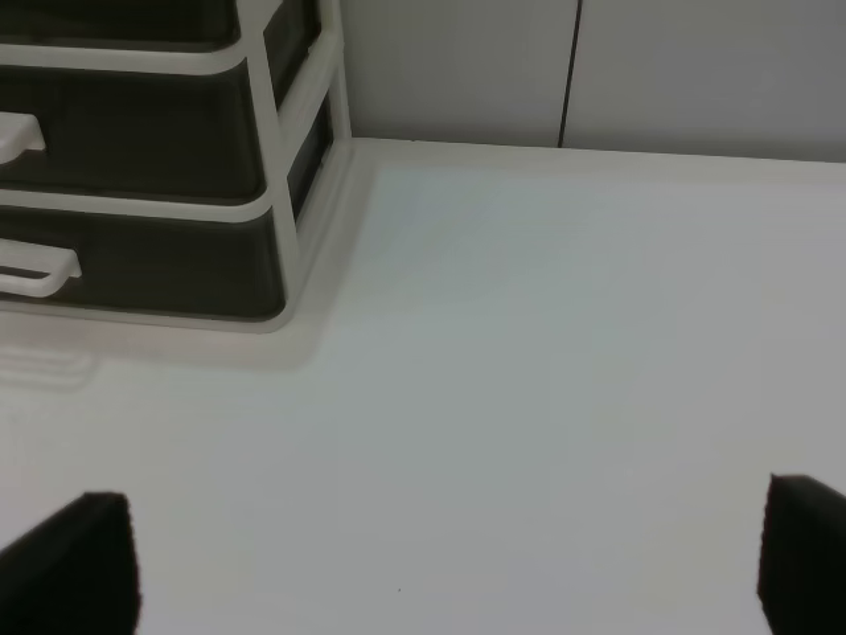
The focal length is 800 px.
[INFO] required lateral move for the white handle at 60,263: left
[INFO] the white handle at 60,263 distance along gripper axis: 34.0 centimetres
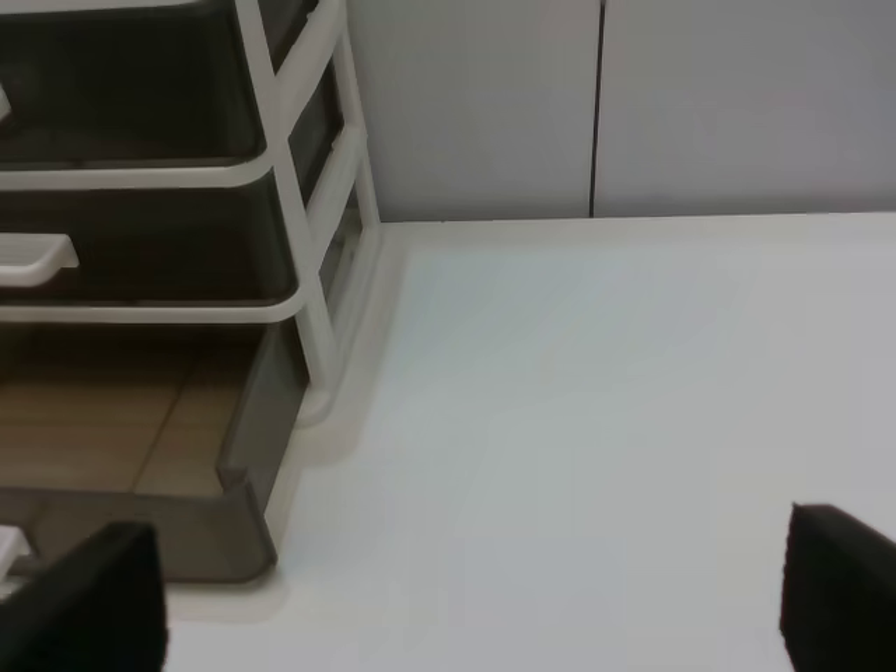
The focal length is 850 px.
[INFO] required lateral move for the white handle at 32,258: left
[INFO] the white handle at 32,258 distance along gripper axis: 31.8 centimetres
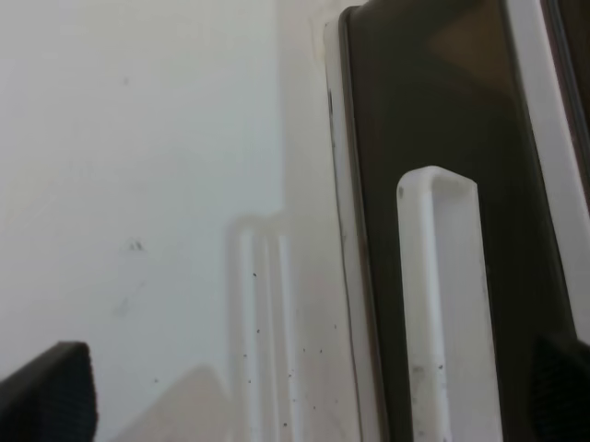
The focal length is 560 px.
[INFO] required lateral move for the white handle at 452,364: right
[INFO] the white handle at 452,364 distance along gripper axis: 3.1 centimetres
